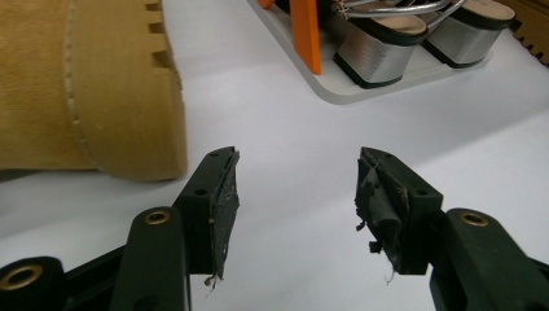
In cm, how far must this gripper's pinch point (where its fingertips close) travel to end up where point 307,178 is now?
9.1

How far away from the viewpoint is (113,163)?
13.6 cm

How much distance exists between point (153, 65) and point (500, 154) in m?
0.29

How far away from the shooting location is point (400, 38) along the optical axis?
214 millimetres

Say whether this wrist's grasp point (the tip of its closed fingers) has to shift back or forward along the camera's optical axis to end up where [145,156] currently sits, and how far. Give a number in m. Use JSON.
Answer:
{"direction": "forward", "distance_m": 0.021}

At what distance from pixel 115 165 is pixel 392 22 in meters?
0.22

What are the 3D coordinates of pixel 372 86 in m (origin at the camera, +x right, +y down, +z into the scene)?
(0.087, -0.062, 0.249)

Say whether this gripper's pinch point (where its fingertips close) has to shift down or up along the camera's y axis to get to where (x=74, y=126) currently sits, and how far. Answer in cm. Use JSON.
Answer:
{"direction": "up", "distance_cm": 2.0}

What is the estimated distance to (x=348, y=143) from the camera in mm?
227

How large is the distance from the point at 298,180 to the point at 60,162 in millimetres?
140

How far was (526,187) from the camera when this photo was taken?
0.23 metres

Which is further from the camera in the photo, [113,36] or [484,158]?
[484,158]

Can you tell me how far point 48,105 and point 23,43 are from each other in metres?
0.03

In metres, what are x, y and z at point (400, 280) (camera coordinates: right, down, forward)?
(0.078, 0.077, 0.172)

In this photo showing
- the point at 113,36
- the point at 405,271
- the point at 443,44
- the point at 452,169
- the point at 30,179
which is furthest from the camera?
the point at 443,44

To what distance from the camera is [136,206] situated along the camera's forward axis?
17.2cm

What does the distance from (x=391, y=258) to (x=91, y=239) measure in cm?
15.8

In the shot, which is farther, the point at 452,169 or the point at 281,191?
the point at 452,169

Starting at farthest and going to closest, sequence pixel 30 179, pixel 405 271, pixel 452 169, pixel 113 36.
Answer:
pixel 452 169 > pixel 30 179 > pixel 113 36 > pixel 405 271

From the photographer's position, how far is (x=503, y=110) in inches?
11.26

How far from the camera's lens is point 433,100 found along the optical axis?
27.6 centimetres

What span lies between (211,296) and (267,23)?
26.2 cm

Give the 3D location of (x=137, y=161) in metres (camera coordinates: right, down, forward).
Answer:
(-0.066, 0.003, 0.136)

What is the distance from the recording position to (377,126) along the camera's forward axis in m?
0.24

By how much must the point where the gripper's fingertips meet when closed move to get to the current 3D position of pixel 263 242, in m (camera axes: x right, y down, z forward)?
(-0.016, 0.046, 0.058)

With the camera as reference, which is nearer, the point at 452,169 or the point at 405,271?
the point at 405,271

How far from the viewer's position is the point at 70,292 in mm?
60
